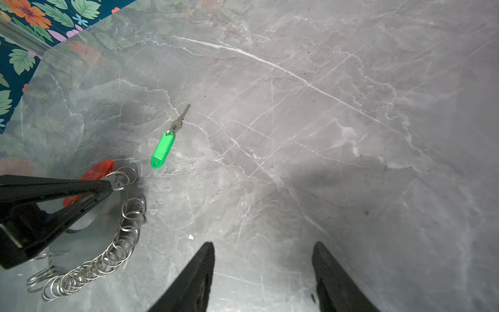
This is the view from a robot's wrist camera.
On which side of the green tag does the gripper appear in the picture, right or left?
right
To narrow the gripper's gap from the key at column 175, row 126, is a move to the left or to the right needed?
left
